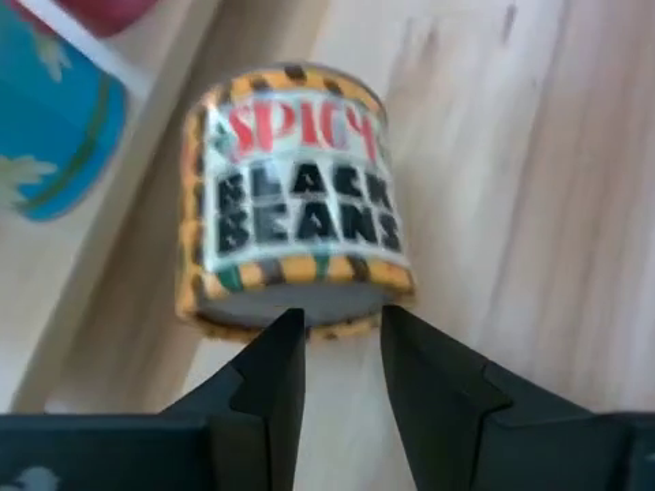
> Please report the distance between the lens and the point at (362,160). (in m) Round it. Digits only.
0.11
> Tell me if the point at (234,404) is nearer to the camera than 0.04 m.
No
